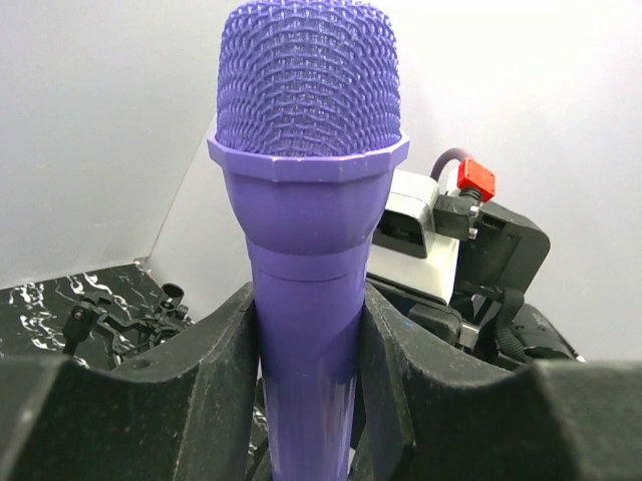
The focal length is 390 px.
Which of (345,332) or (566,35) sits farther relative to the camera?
(566,35)

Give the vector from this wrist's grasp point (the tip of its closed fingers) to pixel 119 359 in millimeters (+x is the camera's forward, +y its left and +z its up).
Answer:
(175, 159, -78)

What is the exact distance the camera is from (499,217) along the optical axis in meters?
0.23

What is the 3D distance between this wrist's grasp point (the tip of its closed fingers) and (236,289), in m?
0.71

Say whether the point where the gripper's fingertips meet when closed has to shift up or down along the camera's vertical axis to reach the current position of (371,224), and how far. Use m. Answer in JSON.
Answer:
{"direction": "up", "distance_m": 0.023}

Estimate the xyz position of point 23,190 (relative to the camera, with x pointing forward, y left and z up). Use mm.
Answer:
(604, 451, 82)

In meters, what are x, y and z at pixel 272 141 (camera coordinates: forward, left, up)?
(0.083, 0.009, 0.022)

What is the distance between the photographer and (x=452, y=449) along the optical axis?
54 mm

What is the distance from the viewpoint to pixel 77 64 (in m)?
0.56

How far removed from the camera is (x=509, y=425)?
4.0 cm

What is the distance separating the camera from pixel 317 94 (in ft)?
0.26

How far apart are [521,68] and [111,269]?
85.0 centimetres

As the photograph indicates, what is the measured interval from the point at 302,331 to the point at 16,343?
69.0cm

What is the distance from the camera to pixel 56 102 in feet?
1.85

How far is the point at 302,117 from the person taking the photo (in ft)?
0.27

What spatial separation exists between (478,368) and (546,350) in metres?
0.22

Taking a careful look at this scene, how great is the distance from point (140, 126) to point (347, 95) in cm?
72.3

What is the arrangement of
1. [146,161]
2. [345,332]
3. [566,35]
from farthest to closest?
[146,161], [566,35], [345,332]

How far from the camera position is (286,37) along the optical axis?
77mm

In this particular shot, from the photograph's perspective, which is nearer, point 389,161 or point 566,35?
point 389,161

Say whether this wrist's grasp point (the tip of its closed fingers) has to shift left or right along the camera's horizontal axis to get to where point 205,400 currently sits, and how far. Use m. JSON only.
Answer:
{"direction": "left", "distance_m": 0.017}

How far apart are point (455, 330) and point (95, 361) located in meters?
0.66

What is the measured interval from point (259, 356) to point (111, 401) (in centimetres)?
9.0

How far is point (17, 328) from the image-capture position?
24.64 inches

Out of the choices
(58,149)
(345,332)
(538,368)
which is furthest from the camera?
(58,149)

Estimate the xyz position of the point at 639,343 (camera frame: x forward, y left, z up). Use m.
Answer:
(0.515, -0.432, -0.132)
